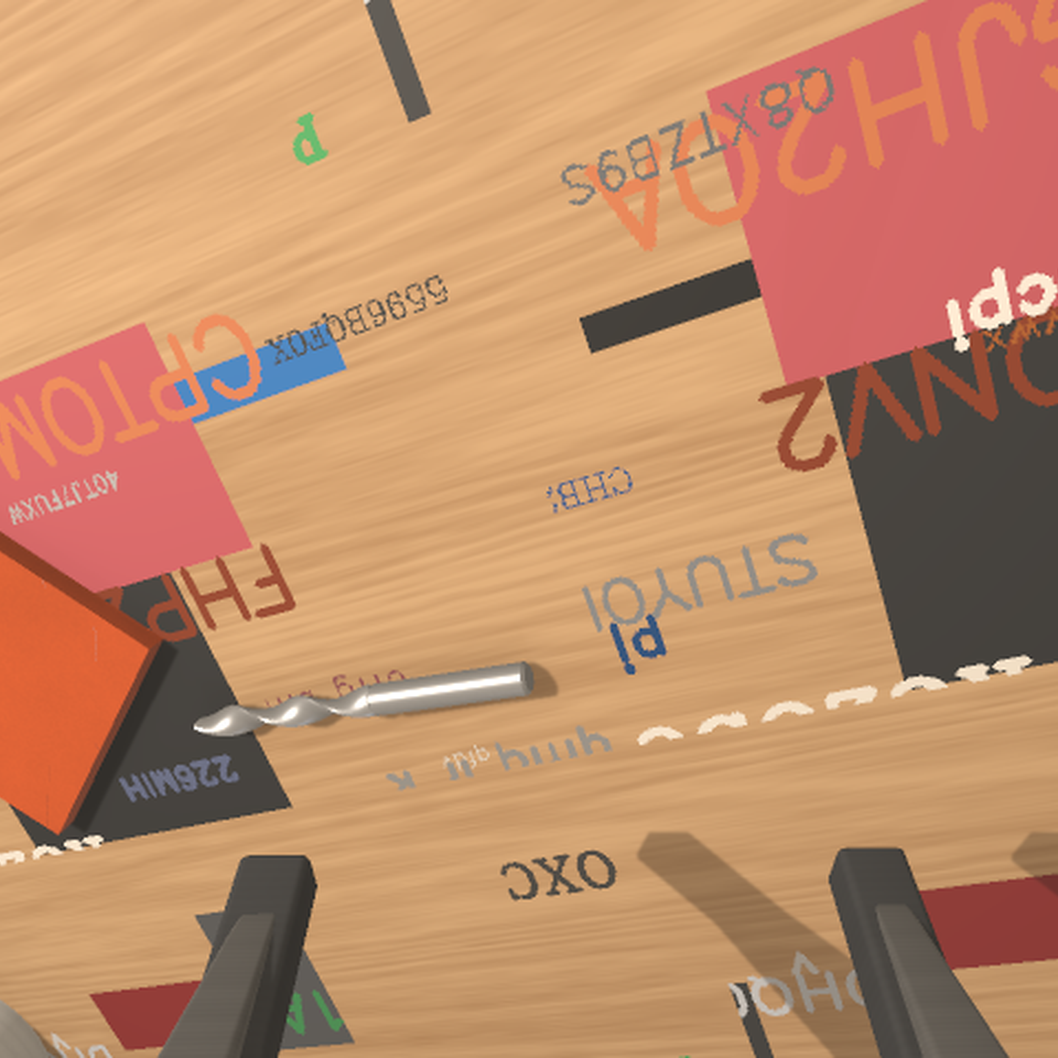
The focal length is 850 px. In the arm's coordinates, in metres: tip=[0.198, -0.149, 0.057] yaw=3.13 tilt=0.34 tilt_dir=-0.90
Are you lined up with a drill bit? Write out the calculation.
Drill bit: at (380, 699)
Spot straight below the gripper: (620, 690)
Gap right in the picture ≈ -0.044 m
Gap up in the picture ≈ -0.005 m
Picture right, in the arm's axes = (cos(yaw), sin(yaw)) = (cos(3.13), sin(3.13)) = (-1.000, 0.012)
Picture up, in the arm's axes = (-sin(yaw), cos(yaw)) = (-0.012, -1.000)
Move = gap right · picture right + gap up · picture up = -0.044 · (-1.000, 0.012) + (-0.005) · (-0.012, -1.000) = (0.044, 0.004) m
Target = tip + move = (0.198, -0.149) + (0.044, 0.004) = (0.242, -0.145) m
Length of the move = √(0.044² + 0.004²) = 0.044 m
Lined up (within 0.02 m)? 0.044 ≥ 0.02, so no
